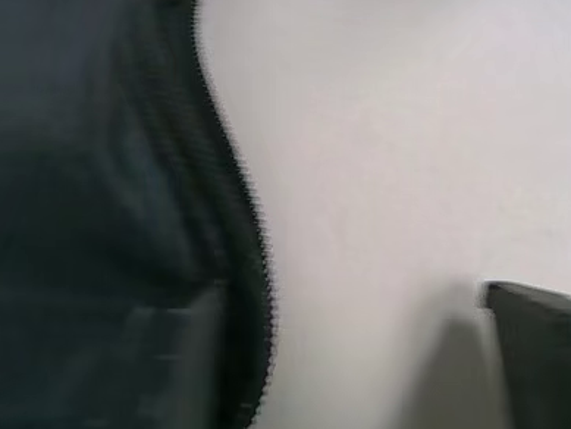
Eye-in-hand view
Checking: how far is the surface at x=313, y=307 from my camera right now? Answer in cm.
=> I'd say 11.3 centimetres.
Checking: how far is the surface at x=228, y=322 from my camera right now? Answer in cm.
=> I'd say 11.2 centimetres.
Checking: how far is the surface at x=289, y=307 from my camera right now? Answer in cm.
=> I'd say 11.3 centimetres.
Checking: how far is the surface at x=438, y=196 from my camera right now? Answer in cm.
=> I'd say 12.8 centimetres.
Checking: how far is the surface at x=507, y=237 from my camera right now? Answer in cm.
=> I'd say 12.2 centimetres.
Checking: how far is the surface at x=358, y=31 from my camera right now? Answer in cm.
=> I'd say 15.9 centimetres.
